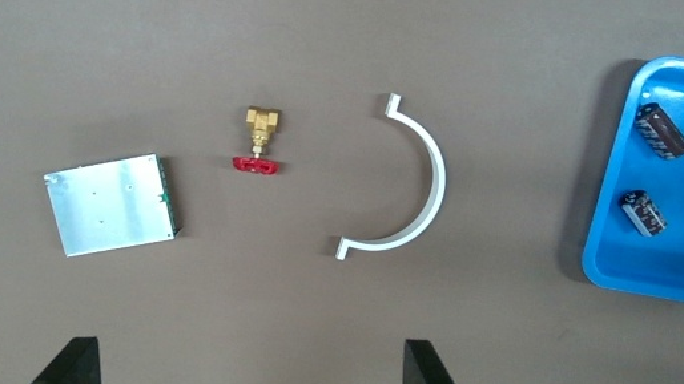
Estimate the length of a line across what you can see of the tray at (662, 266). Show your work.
Real span ≈ 25.8 cm
Opposite edges: (643, 67), (643, 294)
Span in pixels = 294 - 67 = 227 px
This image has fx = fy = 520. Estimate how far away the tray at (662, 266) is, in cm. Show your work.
Distance = focal length × real span / span in pixels = 520 × 25.8 / 227 = 59.1 cm
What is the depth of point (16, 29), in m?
0.580
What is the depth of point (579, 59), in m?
0.571
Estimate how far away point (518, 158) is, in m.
0.592
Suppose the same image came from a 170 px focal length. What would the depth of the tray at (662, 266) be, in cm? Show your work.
Distance = focal length × real span / span in pixels = 170 × 25.8 / 227 = 19.3 cm
